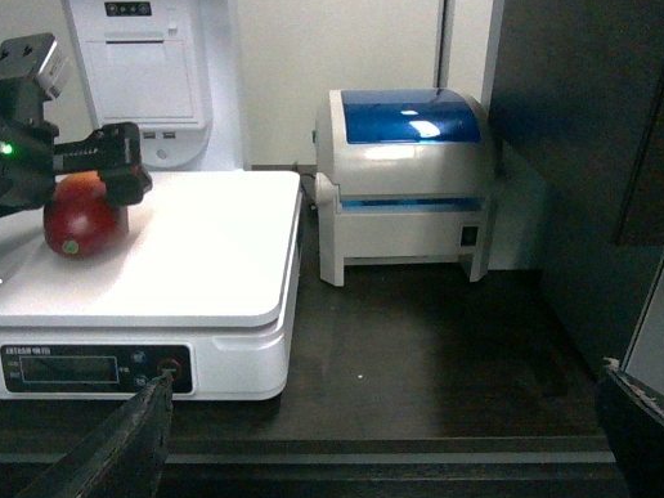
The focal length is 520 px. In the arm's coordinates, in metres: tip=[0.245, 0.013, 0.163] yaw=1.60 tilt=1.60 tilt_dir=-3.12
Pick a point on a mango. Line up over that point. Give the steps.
Mango: pixel (83, 220)
Going straight down, the gripper lands: below the image
Offset right in the image ≈ -0.187 m
Offset up in the image ≈ 0.263 m
Image right, in the arm's axes = (cos(yaw), sin(yaw)) = (cos(1.60), sin(1.60)) = (-0.029, 1.000)
Image up, in the arm's axes = (-sin(yaw), cos(yaw)) = (-1.000, -0.029)
Move = offset right × image right + offset up × image up = -0.187 × (-0.029, 1.000) + 0.263 × (-1.000, -0.029) = (-0.258, -0.195) m
New position = tip + move = (0.245, 0.013) + (-0.258, -0.195) = (-0.013, -0.182) m
Length of the move = √((-0.258)² + (-0.195)²) = 0.323 m
Lined up before the move (within 0.02 m)? 0.323 ≥ 0.02, so no
